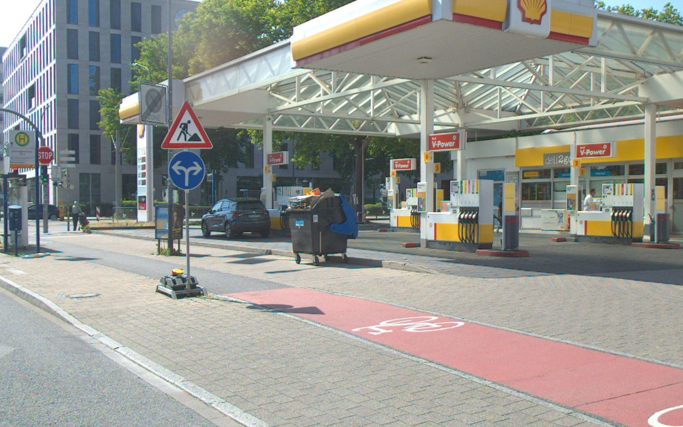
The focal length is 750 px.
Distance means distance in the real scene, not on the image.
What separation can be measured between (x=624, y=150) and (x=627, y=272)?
1712 centimetres

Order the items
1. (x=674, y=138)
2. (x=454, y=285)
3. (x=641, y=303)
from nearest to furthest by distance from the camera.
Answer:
(x=641, y=303) → (x=454, y=285) → (x=674, y=138)

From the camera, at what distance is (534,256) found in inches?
767

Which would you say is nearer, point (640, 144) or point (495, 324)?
point (495, 324)

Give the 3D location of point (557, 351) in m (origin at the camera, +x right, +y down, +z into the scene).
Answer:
(2.14, 1.31, 7.41)

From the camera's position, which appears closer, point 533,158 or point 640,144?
point 640,144

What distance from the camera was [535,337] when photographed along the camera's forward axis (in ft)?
26.6

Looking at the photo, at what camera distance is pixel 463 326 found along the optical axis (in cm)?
876

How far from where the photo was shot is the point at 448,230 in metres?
22.0

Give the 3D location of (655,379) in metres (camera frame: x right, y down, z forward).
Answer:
(2.60, 1.31, 6.20)

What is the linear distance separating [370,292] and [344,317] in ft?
7.58

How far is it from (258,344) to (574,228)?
20.6 metres

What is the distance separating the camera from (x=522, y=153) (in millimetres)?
35483

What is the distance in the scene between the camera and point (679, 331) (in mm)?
8116

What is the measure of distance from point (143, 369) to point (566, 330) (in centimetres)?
458

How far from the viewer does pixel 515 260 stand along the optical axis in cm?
1818

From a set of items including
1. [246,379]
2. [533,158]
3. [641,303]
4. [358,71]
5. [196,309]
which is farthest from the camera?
[533,158]

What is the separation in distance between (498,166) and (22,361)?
31.7 metres

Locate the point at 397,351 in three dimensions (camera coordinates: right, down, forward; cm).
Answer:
(57, 135, 768)

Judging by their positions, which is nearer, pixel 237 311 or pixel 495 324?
pixel 495 324

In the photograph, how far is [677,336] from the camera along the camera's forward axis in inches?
309

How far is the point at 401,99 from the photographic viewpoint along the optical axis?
119ft

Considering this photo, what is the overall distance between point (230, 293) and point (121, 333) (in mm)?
3083
